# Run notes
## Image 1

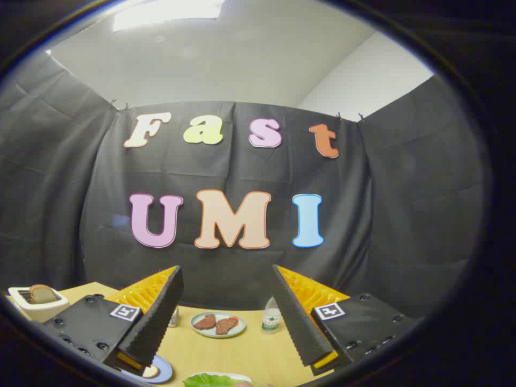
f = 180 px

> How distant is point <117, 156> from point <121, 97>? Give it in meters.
My estimate is 1.541 m.
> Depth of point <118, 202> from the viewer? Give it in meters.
Roughly 0.708 m from the viewpoint.
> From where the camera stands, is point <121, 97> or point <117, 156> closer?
Point <117, 156>.
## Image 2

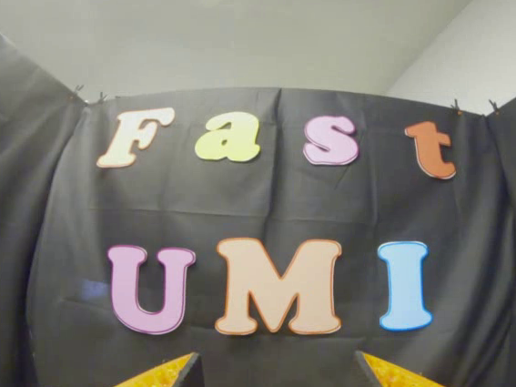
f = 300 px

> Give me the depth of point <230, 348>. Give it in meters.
I'd estimate 0.713 m.
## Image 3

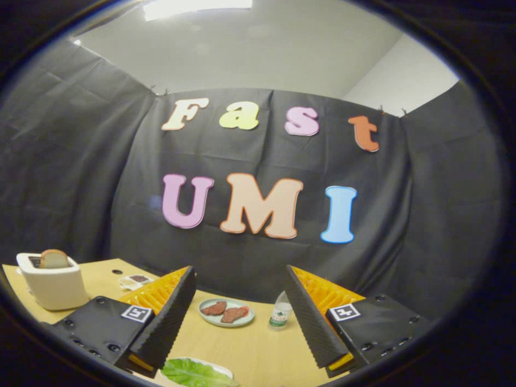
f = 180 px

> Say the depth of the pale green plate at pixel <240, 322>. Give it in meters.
Roughly 0.439 m.
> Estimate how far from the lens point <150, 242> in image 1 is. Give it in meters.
0.698 m, roughly.
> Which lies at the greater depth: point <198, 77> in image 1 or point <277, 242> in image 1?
Point <198, 77> in image 1.
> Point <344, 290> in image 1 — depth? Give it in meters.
Around 0.783 m.
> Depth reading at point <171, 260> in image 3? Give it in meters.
0.784 m or so.
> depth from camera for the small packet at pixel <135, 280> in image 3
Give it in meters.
About 0.527 m from the camera.
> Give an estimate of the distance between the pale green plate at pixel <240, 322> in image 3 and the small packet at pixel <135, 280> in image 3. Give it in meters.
Around 0.471 m.
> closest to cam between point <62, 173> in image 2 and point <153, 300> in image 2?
It looks like point <153, 300> in image 2 is nearer.
